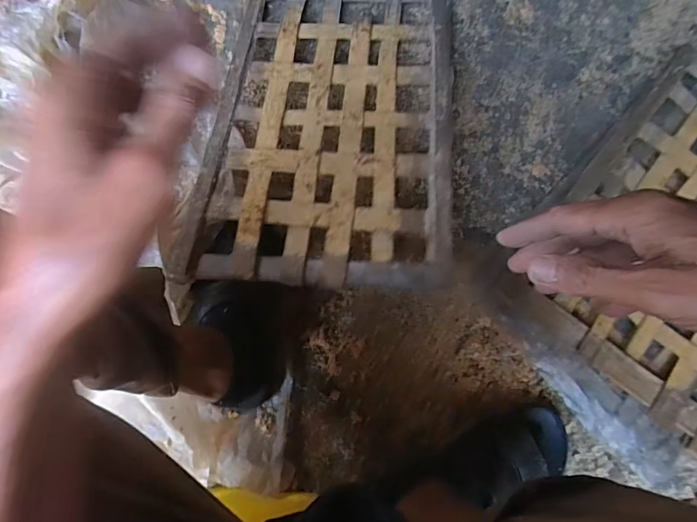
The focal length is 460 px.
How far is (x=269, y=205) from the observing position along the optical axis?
0.58 m

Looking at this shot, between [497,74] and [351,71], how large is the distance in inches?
9.63

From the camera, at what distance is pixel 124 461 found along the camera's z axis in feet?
1.16

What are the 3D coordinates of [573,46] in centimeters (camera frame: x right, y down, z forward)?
(36.0, -35.0, 78.3)

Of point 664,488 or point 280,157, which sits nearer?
point 280,157

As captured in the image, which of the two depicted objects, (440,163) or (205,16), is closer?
(440,163)

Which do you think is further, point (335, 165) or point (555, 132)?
point (555, 132)

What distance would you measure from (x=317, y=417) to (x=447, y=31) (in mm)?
602

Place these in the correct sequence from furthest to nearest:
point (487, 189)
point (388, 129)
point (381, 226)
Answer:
point (487, 189), point (388, 129), point (381, 226)

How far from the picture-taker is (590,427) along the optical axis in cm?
66.5

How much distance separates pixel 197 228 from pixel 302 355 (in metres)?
0.23

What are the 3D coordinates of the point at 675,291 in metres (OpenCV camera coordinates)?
(0.151, 0.014, 0.234)

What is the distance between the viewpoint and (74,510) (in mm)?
261

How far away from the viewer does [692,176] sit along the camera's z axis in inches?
29.38

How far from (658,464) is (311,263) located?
21.02 inches

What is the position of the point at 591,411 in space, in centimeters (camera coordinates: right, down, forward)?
(32.3, 20.2, 66.5)

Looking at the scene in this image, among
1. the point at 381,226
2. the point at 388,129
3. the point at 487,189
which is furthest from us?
the point at 487,189

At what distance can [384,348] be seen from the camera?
662 millimetres

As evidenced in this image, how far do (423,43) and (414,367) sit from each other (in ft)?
1.61

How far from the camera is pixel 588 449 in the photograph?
66.6 cm

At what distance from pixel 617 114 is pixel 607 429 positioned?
1.558 ft

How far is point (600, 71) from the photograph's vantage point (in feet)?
2.57

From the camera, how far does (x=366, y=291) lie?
66.5 centimetres
